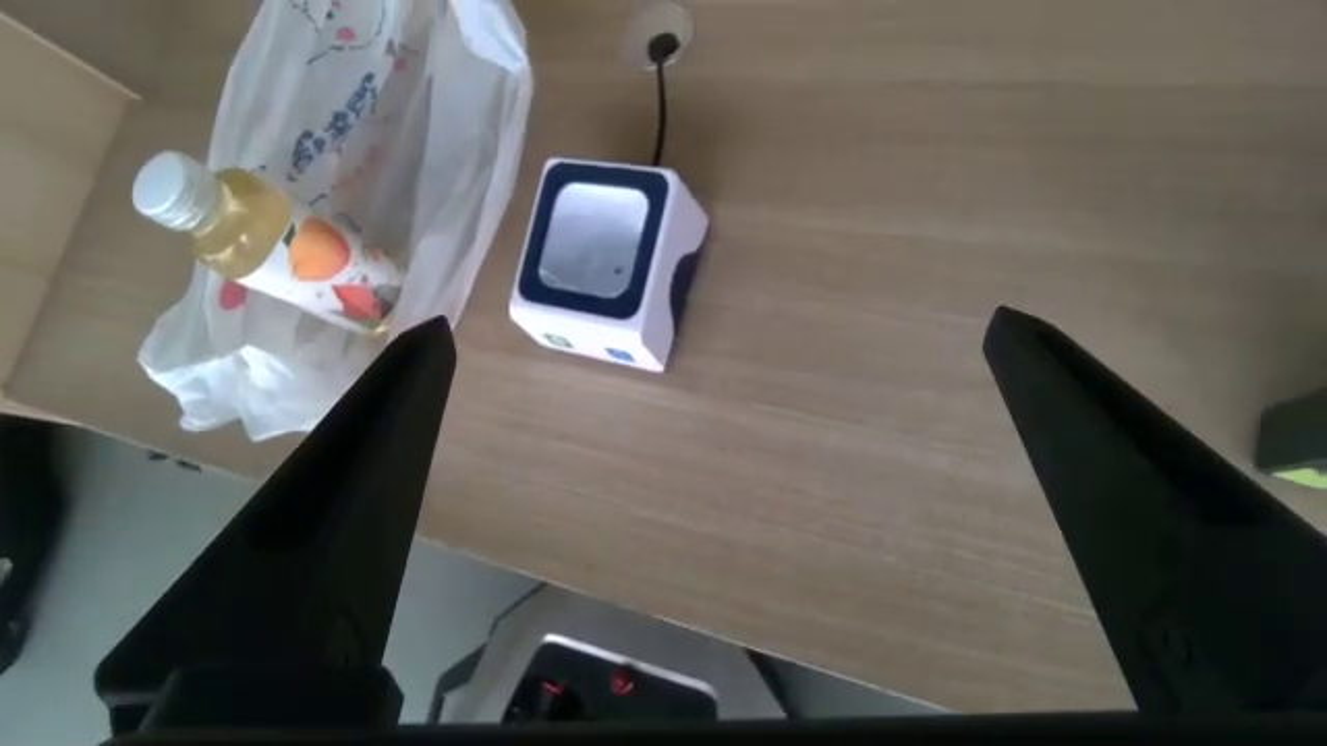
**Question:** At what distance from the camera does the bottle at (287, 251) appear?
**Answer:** The depth is 416 mm.

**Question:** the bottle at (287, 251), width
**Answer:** 58 mm

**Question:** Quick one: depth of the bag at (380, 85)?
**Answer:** 509 mm.

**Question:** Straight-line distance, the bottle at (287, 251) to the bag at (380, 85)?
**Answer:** Roughly 170 mm in a straight line.

